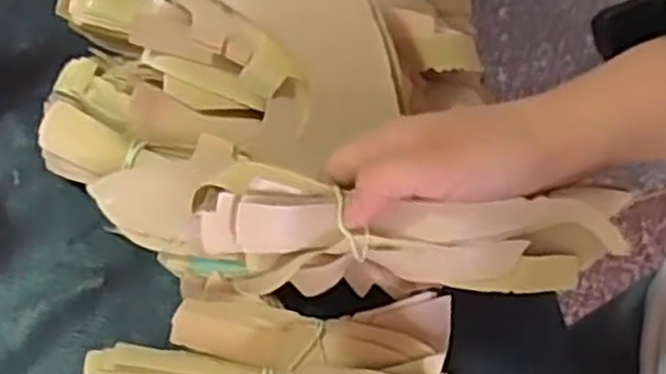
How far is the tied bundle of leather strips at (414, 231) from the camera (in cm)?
38.3
